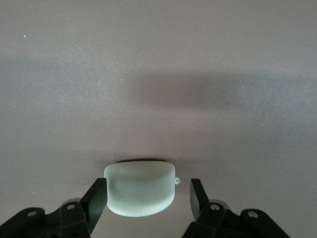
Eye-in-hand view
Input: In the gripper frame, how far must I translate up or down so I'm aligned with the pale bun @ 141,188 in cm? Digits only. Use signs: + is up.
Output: 1.3
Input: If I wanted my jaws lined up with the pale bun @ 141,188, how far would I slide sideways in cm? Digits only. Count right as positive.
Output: -0.3
